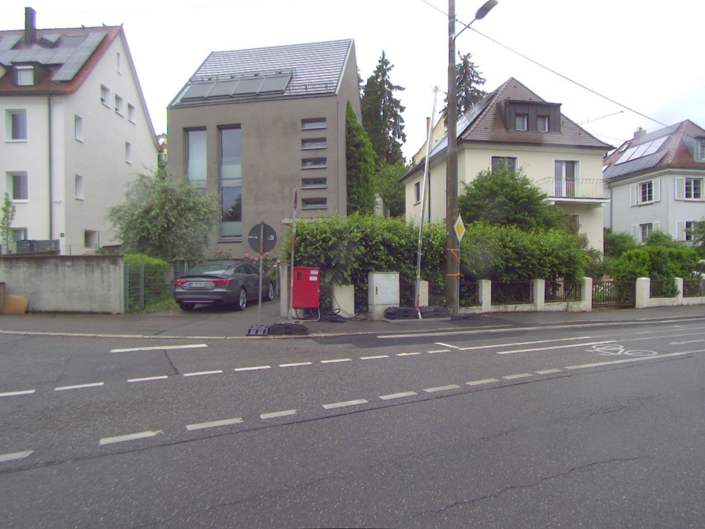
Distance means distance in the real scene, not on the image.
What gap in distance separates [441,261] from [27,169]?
21460 millimetres

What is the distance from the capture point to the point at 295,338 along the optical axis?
8.37 metres

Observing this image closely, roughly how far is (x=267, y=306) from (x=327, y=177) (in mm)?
7611

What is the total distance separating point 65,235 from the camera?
2195 centimetres

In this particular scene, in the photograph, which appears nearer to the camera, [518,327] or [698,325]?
[518,327]

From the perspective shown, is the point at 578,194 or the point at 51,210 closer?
the point at 51,210

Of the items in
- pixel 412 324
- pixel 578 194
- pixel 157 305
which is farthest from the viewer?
pixel 578 194

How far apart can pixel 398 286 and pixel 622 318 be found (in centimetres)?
662

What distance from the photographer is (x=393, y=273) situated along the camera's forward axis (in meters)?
11.6

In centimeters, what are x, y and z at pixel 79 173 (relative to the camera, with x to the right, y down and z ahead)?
(-1464, -466, 2311)

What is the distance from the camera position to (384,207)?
145 ft

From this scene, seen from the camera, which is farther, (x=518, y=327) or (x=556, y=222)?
(x=556, y=222)

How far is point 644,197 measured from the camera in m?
33.2

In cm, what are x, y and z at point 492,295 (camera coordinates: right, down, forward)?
(454, 96, 1412)

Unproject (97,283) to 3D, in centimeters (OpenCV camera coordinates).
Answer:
(-680, 49, 1148)

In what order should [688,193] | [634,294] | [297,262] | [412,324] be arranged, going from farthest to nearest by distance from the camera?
[688,193] → [634,294] → [297,262] → [412,324]

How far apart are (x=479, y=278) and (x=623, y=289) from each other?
832 centimetres

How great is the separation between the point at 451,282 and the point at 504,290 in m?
3.06

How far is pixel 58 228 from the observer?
21660 millimetres

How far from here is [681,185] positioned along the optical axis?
31.8 m

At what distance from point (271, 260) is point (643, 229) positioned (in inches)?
1185

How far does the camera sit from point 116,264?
11.5 meters

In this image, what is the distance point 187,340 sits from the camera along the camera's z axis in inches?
310
